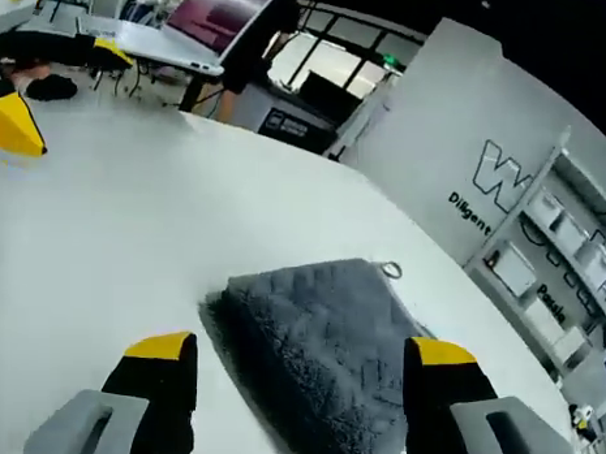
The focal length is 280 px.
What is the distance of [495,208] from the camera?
82.67 inches

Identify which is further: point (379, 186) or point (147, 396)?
point (379, 186)

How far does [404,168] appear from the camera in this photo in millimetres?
2583

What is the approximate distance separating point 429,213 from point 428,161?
51.0 cm

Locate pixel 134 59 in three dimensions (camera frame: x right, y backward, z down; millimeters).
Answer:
(-244, -290, -243)

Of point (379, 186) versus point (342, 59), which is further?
point (342, 59)

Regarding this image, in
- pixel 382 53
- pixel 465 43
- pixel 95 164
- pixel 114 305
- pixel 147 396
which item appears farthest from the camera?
pixel 382 53

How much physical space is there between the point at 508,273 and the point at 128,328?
2.385m

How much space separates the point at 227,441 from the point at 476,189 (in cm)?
272.4

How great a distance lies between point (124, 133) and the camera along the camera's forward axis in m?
0.324

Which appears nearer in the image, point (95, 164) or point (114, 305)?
point (114, 305)

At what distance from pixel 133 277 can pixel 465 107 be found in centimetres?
291.0

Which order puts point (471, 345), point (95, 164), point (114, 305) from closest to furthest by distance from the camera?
point (114, 305) → point (95, 164) → point (471, 345)

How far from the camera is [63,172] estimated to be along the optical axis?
0.197m

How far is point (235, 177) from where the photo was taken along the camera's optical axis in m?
0.424

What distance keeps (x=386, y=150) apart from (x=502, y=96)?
139.7 cm

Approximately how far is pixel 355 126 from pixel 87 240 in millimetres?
2553

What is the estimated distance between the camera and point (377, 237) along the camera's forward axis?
0.599 metres

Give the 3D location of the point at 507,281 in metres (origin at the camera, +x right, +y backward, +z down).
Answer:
(1.641, -1.736, 0.459)

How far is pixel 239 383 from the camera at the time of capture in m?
0.168

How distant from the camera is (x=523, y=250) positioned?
6.322ft

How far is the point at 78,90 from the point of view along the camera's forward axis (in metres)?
0.327

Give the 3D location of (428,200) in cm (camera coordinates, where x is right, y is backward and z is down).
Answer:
(122.5, -249.5, -24.3)
